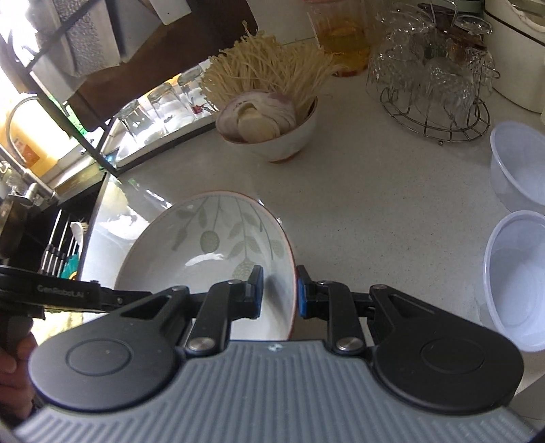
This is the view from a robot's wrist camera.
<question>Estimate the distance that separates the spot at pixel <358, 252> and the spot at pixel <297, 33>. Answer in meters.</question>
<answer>0.42 m</answer>
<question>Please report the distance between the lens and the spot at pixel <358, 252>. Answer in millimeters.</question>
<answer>225 mm</answer>
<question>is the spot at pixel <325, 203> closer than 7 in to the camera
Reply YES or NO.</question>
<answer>NO</answer>
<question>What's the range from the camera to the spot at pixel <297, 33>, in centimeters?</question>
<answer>40 cm</answer>
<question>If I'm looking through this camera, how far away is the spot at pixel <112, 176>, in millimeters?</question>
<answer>441 mm</answer>
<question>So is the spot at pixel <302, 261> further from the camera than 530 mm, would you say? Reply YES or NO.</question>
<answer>NO</answer>
